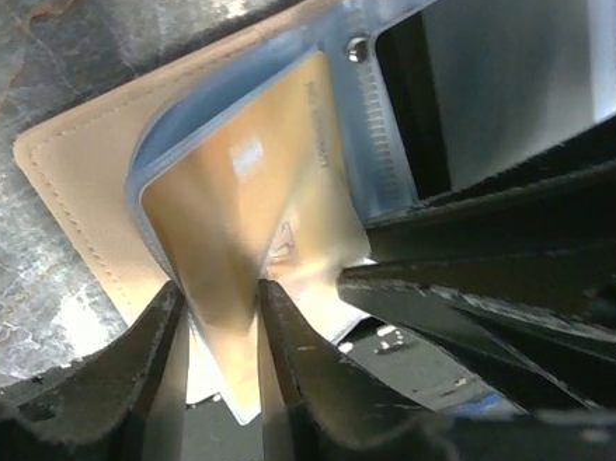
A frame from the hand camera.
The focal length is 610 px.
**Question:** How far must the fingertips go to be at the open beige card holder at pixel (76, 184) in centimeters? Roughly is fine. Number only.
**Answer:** 4

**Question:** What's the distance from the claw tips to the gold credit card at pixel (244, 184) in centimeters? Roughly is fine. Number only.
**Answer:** 3

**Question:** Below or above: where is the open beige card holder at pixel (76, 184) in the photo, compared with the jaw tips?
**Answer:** above

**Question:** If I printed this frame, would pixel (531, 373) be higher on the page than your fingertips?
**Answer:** no

